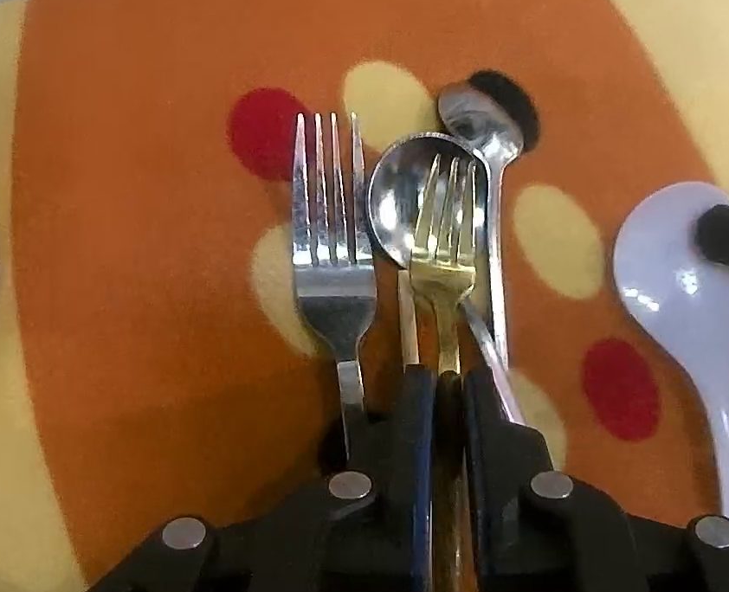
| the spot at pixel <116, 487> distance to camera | 13 cm |
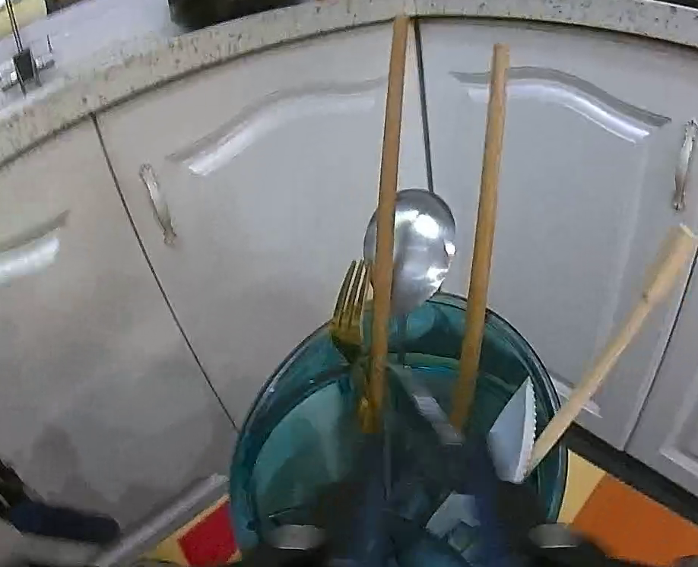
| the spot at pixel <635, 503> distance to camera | 22 cm |
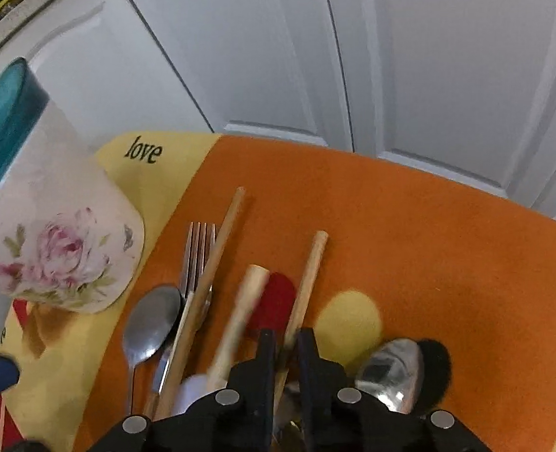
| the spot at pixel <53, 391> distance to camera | 15 cm |
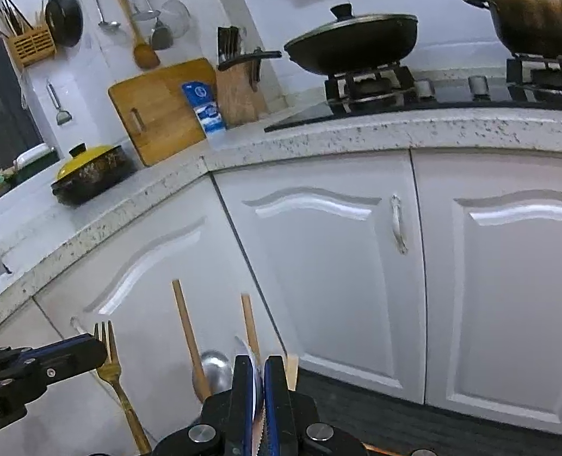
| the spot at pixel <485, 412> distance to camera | 61 cm |
